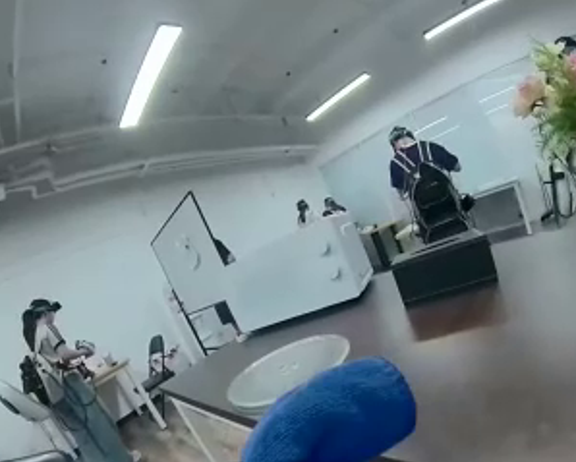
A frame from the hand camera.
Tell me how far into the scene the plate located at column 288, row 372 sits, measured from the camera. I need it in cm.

I'd say 49.4 cm.

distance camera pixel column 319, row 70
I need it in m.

Its depth is about 5.281 m.

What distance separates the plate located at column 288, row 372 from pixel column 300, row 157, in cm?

Around 631.2 cm.

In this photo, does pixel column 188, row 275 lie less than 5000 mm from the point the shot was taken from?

yes

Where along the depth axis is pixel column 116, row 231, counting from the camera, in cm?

Its depth is about 347.1 cm.

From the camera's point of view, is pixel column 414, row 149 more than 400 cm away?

no

